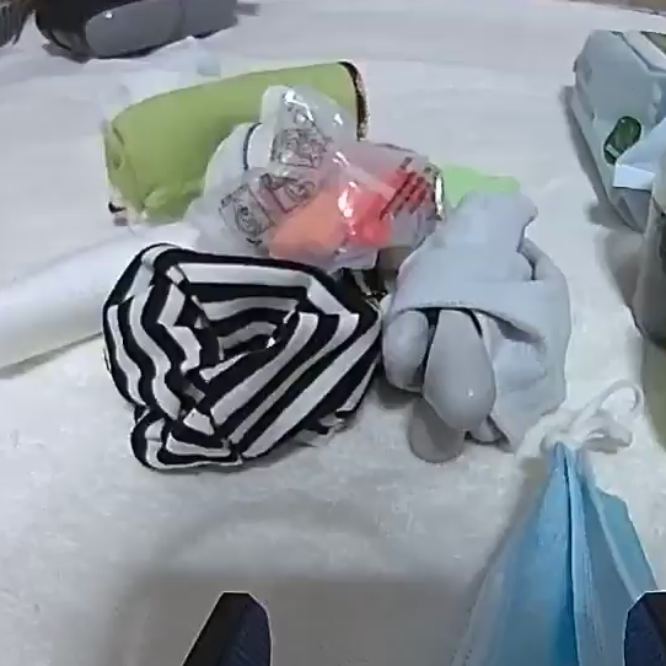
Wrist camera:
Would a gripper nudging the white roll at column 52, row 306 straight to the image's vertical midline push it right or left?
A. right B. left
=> A. right
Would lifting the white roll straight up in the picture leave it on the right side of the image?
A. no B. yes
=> A. no
